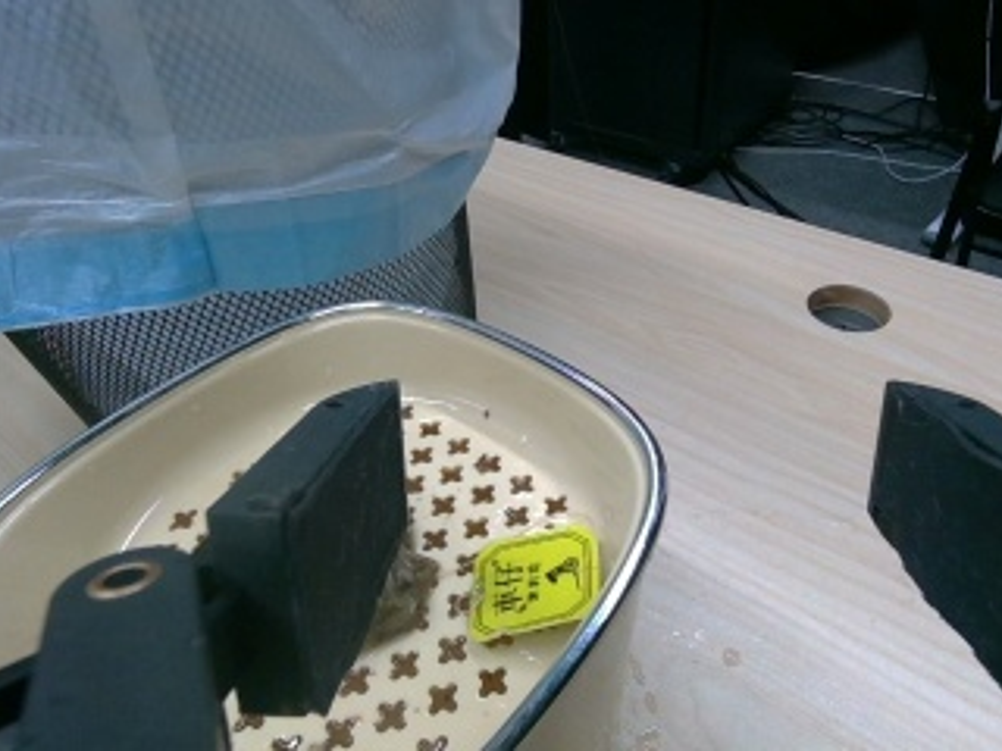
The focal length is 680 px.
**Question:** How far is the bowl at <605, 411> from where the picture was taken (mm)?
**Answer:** 180 millimeters

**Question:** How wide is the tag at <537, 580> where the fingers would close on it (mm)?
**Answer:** 33 millimeters

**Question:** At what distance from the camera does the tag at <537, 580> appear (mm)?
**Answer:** 164 millimeters

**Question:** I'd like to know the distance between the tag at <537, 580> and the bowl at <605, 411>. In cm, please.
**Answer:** 4.6 centimeters

